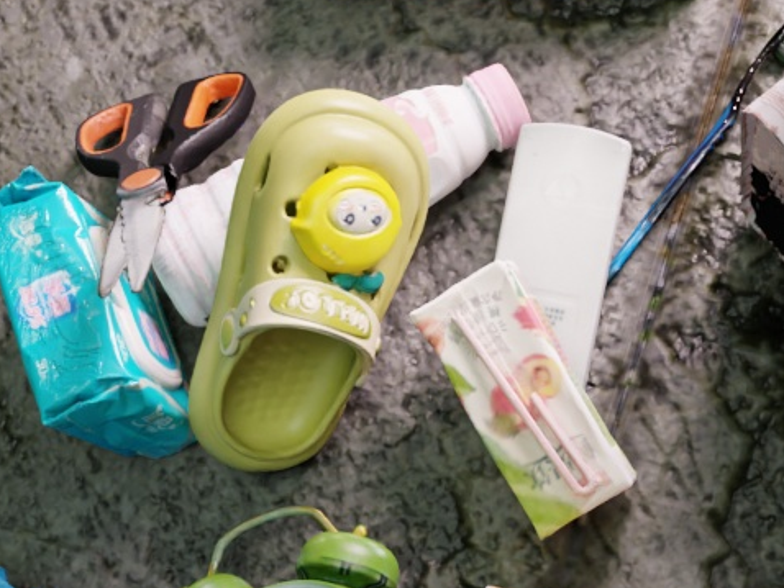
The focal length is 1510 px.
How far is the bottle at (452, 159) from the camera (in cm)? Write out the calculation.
Opposite edges: (155, 275), (517, 85)
True size ≈ 20.3 cm
Size in the image = √((517 − 155)² + (275 − 85)²) = 409 px
Depth = focal length × true size / size in the image = 1510 × 20.3 / 409 = 74.9 cm
